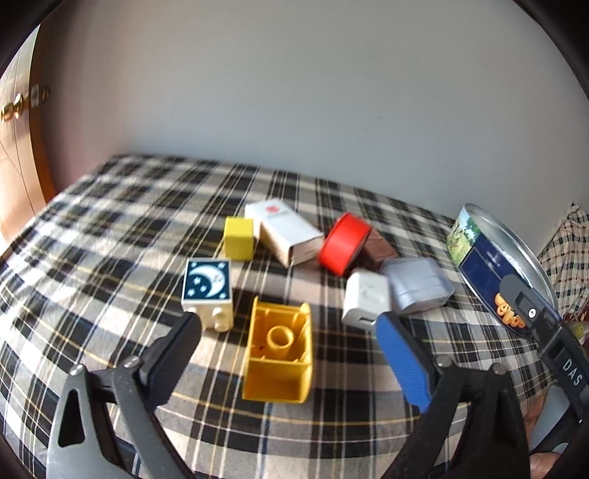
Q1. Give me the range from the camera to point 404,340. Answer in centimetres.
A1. 7.6cm

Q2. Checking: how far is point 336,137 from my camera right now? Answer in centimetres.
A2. 34.6cm

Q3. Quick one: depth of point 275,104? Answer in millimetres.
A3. 317mm

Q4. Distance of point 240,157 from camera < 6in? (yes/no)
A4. No

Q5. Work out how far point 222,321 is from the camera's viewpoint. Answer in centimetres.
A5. 13.8cm

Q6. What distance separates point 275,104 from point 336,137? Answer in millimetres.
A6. 119mm

